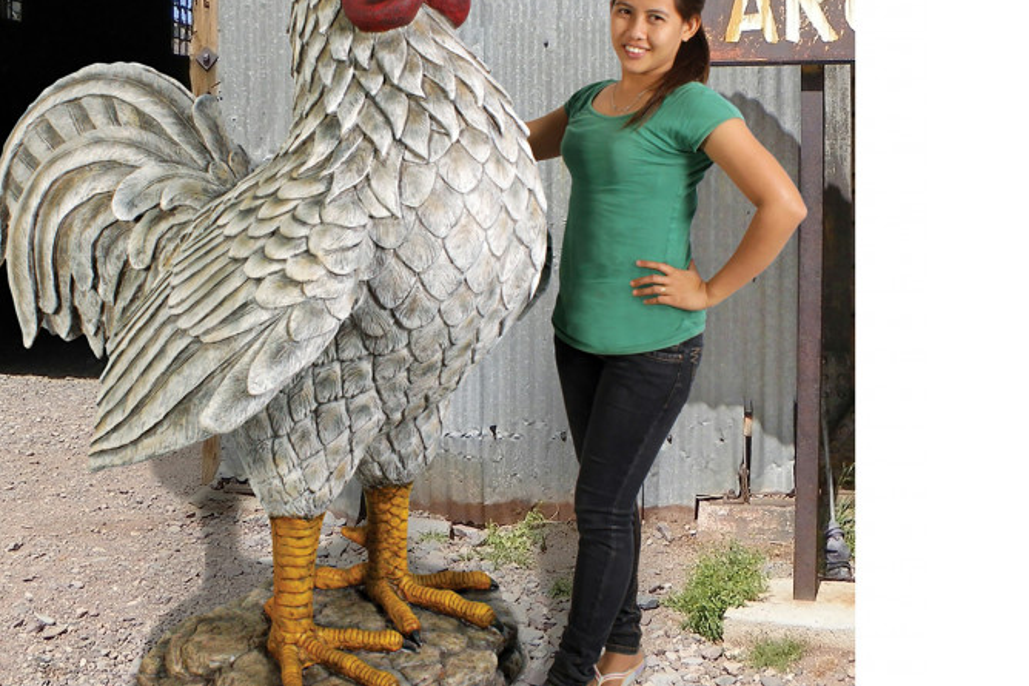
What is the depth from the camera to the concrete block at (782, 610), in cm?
254.3
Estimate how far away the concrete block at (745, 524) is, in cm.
318.4
